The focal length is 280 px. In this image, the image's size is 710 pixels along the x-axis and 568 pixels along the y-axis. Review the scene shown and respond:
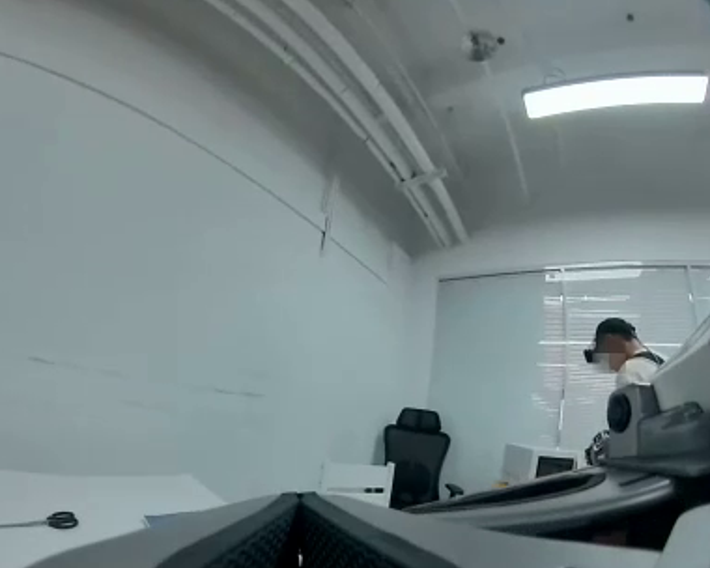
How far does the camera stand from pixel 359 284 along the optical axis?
7.076 ft

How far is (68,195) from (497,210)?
317.6 centimetres

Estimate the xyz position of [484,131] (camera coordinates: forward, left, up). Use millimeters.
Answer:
(2573, -1219, 1431)

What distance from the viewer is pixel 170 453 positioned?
82.4 cm

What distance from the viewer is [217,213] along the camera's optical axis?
123.7cm

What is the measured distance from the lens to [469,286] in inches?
103.69

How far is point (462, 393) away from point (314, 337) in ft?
4.716

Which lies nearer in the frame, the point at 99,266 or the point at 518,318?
the point at 99,266

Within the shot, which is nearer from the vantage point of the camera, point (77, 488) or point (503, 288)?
point (77, 488)

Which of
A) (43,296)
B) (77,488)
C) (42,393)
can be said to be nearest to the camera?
(77,488)

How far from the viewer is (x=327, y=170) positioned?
206.4 centimetres

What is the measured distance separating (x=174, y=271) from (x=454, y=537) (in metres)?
1.226

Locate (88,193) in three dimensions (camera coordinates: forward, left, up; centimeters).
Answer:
(76.9, 93.3, 39.9)

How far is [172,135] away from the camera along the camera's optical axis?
1096mm

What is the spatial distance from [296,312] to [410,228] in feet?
6.536

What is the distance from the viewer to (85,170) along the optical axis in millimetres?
762

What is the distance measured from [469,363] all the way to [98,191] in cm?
267.4

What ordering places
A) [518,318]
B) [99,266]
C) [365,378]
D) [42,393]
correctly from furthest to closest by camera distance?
[518,318] > [365,378] > [99,266] > [42,393]

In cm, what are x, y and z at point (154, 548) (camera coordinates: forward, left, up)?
(3.9, 4.9, -6.6)

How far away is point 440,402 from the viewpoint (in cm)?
231.8

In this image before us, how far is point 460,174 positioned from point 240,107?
2161mm

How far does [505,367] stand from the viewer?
218.8 cm

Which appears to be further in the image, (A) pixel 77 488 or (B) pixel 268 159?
(B) pixel 268 159
